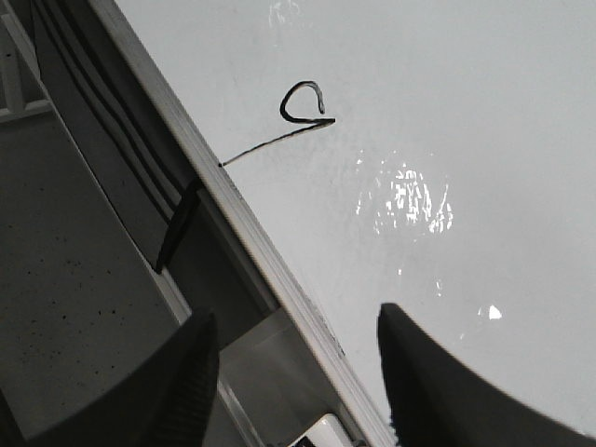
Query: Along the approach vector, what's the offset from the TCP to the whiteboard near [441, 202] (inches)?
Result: Looks like 7in.
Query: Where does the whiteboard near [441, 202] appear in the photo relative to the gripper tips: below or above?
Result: The whiteboard near [441, 202] appears above the gripper tips in the photo.
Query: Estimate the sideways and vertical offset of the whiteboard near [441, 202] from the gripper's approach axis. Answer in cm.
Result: It's 10cm right and 3cm down in the gripper's frame.
